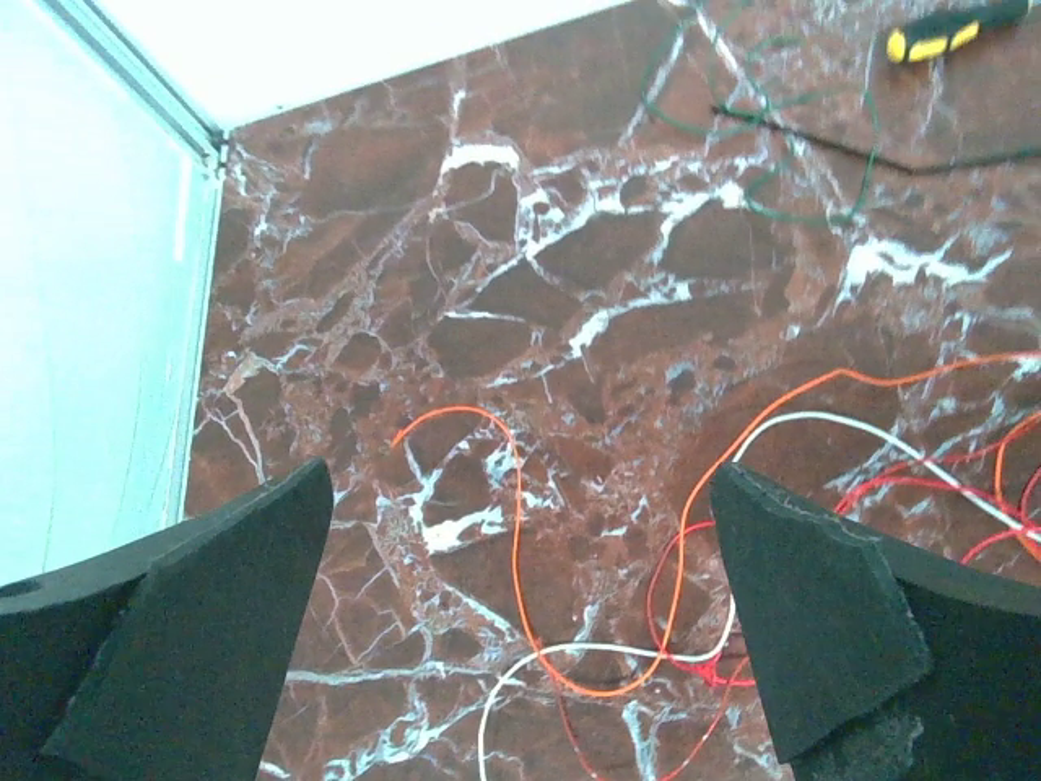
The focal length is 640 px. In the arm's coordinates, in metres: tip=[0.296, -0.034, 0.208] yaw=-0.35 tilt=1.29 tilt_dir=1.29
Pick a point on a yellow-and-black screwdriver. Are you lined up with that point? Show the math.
Yellow-and-black screwdriver: pixel (937, 33)
Going straight down, the gripper lands at: (614, 576)
Error right in the picture ~ 0.228 m
Error up in the picture ~ 0.322 m
Picture right, in the arm's axes = (cos(yaw), sin(yaw)) = (cos(-0.35), sin(-0.35)) = (0.939, -0.343)
Picture up, in the arm's axes = (-sin(yaw), cos(yaw)) = (0.343, 0.939)
Move = error right * picture right + error up * picture up = 0.228 * (0.939, -0.343) + 0.322 * (0.343, 0.939) = (0.325, 0.224) m
Goal = tip + move = (0.296, -0.034) + (0.325, 0.224) = (0.621, 0.190) m
Length of the move = sqrt(0.325**2 + 0.224**2) = 0.395 m
Lined up (within 0.02 m)? 0.395 >= 0.02, so no
